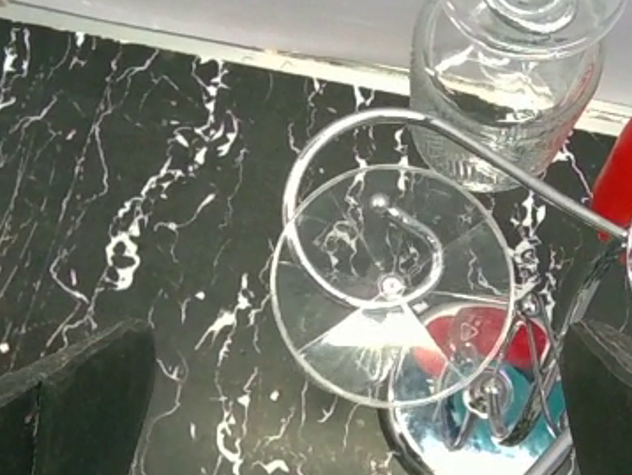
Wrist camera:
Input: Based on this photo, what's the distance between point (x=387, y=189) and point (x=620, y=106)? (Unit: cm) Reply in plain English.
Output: Point (x=387, y=189) and point (x=620, y=106) sit about 46.8 centimetres from each other.
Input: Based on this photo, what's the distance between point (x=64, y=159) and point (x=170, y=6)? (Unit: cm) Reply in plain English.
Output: Point (x=64, y=159) and point (x=170, y=6) sit about 14.9 centimetres from each other.
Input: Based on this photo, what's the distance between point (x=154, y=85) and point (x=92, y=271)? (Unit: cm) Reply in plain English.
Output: Point (x=154, y=85) and point (x=92, y=271) sit about 15.6 centimetres from each other.
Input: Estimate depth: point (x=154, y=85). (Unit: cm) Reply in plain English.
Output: The distance from the camera to point (x=154, y=85) is 56.9 centimetres.
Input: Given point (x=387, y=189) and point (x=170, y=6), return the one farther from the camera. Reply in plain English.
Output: Between point (x=387, y=189) and point (x=170, y=6), the one lying at greater depth is point (x=170, y=6).
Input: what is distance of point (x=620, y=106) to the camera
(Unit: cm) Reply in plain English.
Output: From where the picture was taken, point (x=620, y=106) is about 56.5 centimetres away.
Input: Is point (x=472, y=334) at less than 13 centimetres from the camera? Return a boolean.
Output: false
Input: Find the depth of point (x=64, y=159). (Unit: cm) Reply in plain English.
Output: In camera coordinates, point (x=64, y=159) has a depth of 54.7 centimetres.
